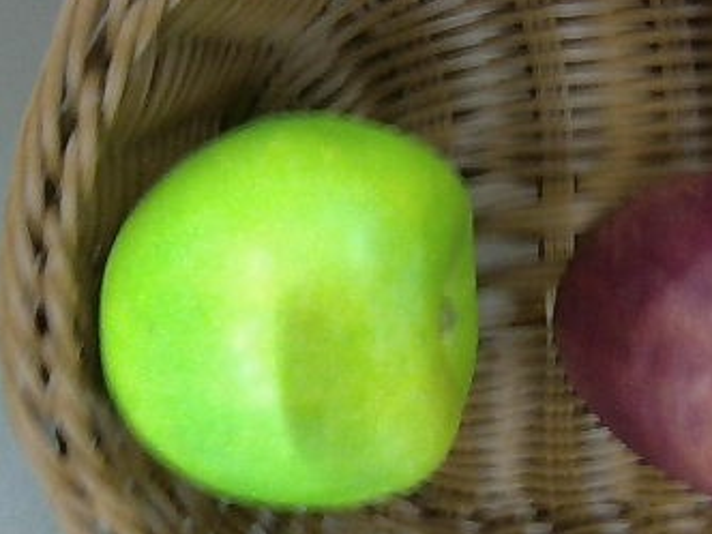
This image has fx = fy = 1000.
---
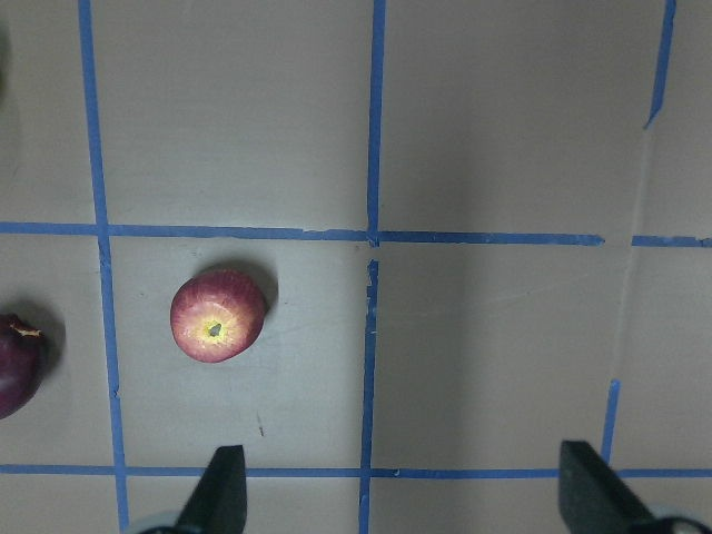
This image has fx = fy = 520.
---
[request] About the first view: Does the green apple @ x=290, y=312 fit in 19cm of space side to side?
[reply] Yes.
